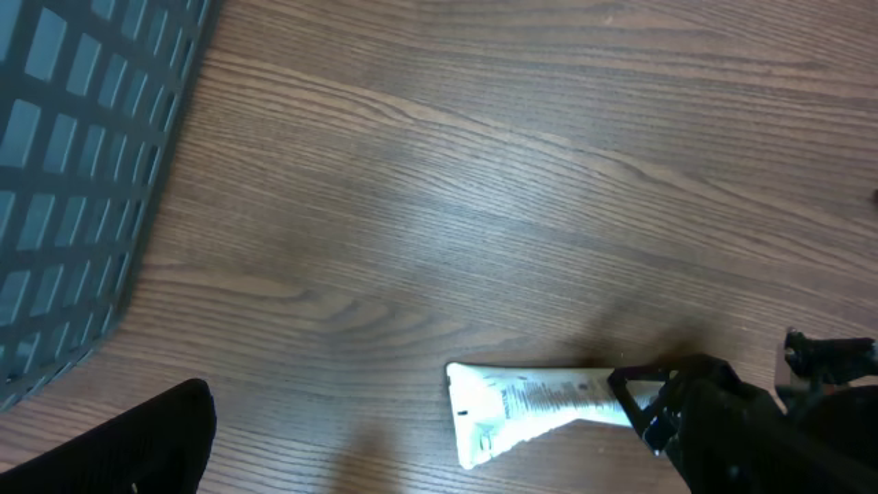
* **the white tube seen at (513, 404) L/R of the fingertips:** right
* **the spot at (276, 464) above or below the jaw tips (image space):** below
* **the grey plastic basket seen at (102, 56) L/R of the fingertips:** left
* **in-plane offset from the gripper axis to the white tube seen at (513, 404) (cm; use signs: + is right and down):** (6, 19)
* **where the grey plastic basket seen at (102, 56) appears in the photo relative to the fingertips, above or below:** above
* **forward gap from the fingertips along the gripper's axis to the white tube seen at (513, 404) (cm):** 18
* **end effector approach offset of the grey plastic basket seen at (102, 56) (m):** 0.15
